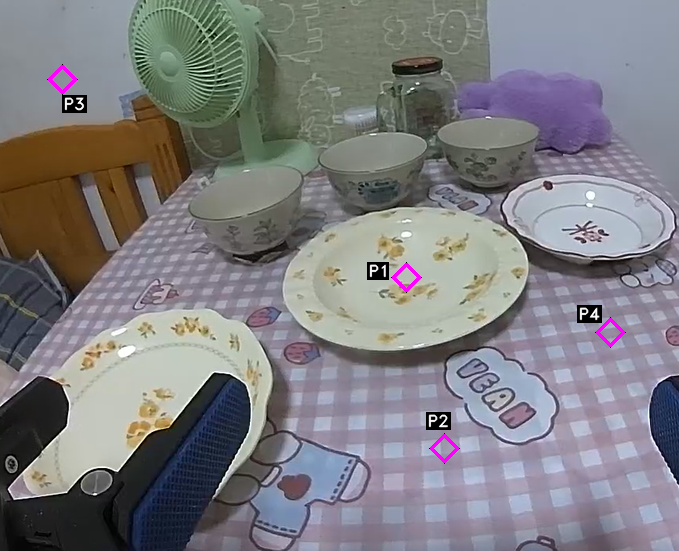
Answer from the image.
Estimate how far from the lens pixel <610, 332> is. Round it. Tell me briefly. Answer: 33 centimeters, roughly.
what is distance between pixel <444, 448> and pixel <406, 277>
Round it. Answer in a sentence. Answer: It's about 18 centimeters.
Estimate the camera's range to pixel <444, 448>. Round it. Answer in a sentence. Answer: It's about 29 centimeters away.
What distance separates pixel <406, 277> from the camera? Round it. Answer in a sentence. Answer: Pixel <406, 277> sits about 43 centimeters away.
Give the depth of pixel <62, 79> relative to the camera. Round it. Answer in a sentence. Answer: The depth is 83 centimeters.
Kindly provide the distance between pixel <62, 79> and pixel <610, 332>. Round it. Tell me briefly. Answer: Looks like 104 centimeters.
